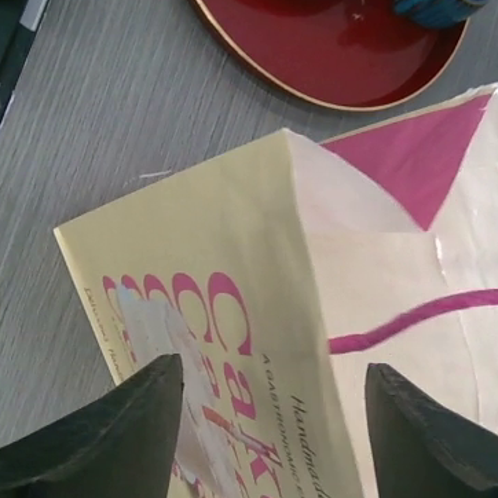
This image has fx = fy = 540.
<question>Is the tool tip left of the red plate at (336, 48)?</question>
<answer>yes</answer>
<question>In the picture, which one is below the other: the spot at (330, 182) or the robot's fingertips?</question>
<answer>the robot's fingertips</answer>
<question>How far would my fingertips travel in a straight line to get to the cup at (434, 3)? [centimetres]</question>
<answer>41.2 cm</answer>
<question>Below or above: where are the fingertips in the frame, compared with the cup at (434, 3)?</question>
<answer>below</answer>
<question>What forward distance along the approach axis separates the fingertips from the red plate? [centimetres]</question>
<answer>36.4 cm</answer>
